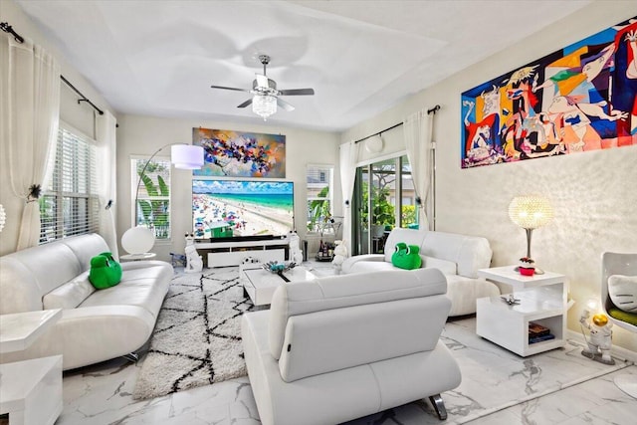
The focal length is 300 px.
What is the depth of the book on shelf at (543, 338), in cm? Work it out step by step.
Endpoints: (528, 340), (554, 336)
Actual size ≈ 21.6 cm
Size in pixels = √((554 - 528)² + (340 - 336)²) = 26 px
Depth = focal length · actual size / size in pixels = 300 · 21.6 / 26 = 249.2 cm
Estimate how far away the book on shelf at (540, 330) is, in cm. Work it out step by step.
Endpoints: (528, 330), (550, 330)
Actual size ≈ 18.0 cm
Size in pixels = 550 - 528 = 22 px
Depth = focal length · actual size / size in pixels = 300 · 18.0 / 22 = 245.5 cm
